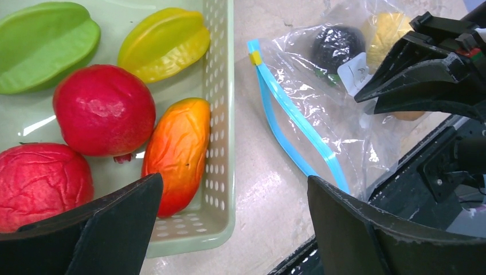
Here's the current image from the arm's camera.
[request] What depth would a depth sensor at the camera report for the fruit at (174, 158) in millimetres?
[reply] 210 mm
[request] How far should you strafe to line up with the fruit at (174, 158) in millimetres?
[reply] left 53 mm
